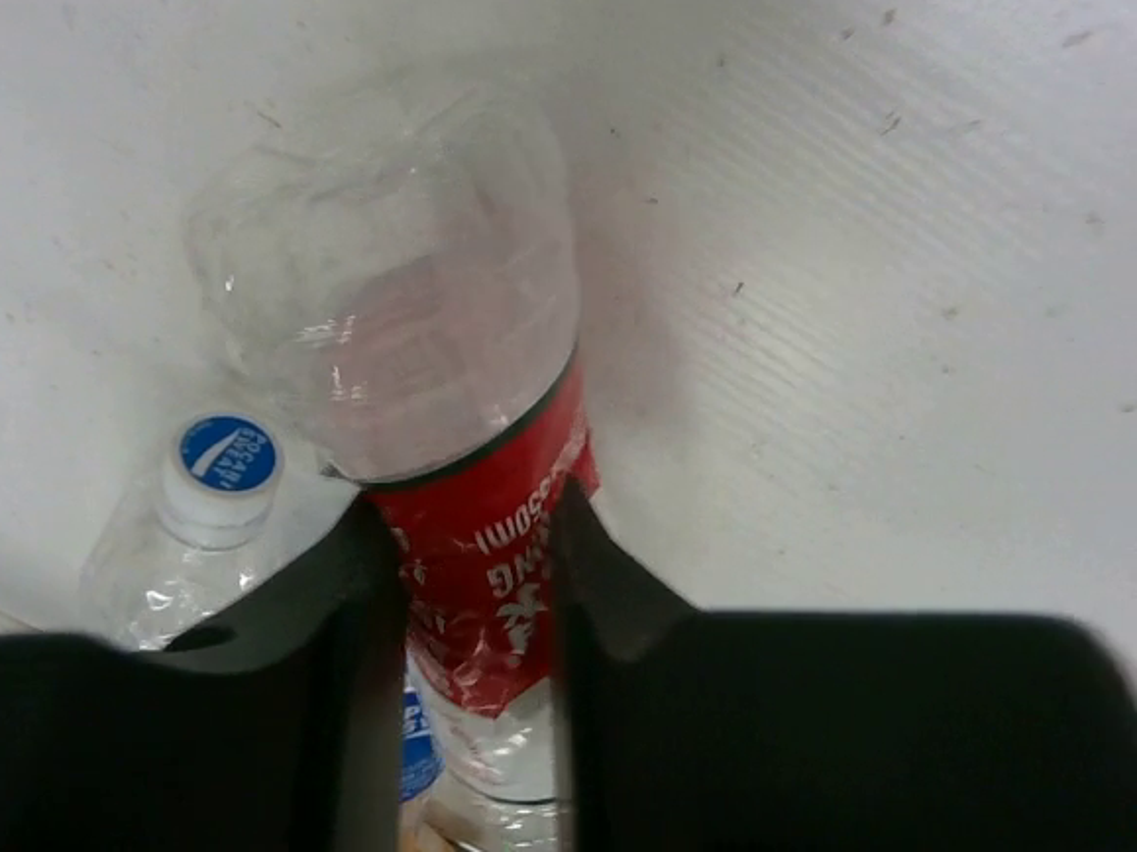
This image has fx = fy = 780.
From the viewpoint of this photo, the white cap located at [222, 460] is 21 centimetres away.
Edge to edge, the white cap located at [222, 460] spans 3 centimetres.
